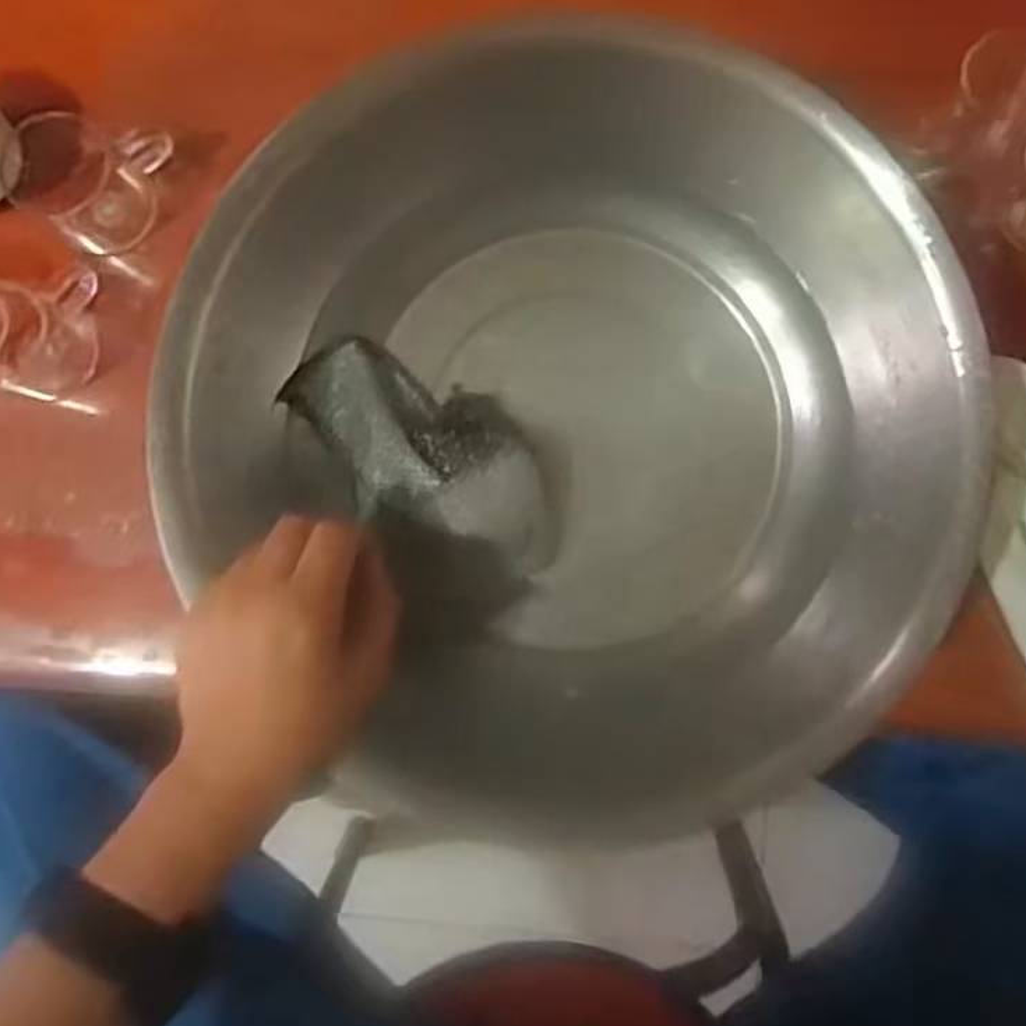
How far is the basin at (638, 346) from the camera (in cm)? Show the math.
Endpoints: (149, 431), (995, 431)
Actual size ≈ 43.4 cm
Size in pixels = 995 - 149 = 846 px
Focal length ≈ 920 px
Depth = focal length × actual size / size in pixels = 920 × 43.4 / 846 = 47.2 cm
